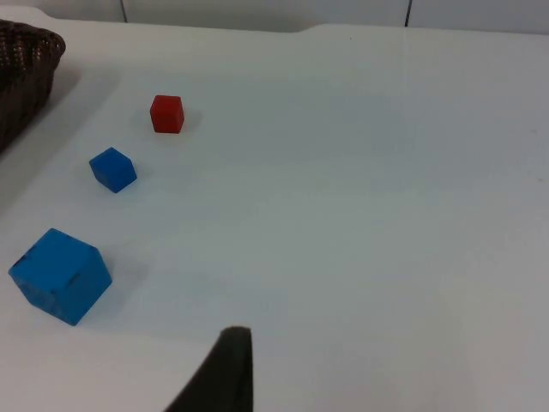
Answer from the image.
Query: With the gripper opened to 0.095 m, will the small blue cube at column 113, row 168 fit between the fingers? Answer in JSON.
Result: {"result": true}
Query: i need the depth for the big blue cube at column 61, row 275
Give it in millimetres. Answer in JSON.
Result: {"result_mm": 408}
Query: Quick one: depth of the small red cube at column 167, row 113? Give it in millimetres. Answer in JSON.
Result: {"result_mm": 570}
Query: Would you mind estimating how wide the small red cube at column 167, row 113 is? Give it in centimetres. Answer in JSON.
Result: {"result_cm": 3.7}
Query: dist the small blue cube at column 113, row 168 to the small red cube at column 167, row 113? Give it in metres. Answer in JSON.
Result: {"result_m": 0.094}
